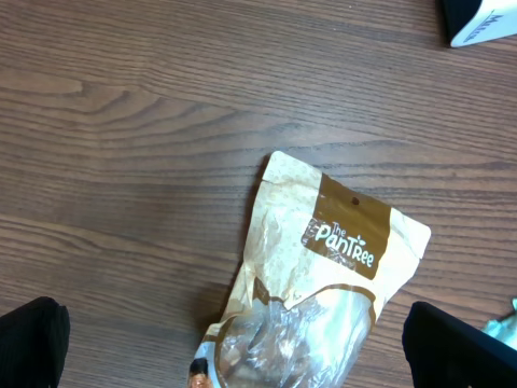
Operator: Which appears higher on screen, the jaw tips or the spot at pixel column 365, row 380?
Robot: In the photo, the jaw tips appear higher than the spot at pixel column 365, row 380.
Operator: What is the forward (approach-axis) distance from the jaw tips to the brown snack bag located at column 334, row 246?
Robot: Roughly 15 cm.
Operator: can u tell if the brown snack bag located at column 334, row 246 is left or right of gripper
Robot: Right, as far as I can tell.
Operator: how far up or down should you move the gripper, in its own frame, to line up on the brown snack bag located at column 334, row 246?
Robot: Move 8 cm down.
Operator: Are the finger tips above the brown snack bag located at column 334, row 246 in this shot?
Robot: No.
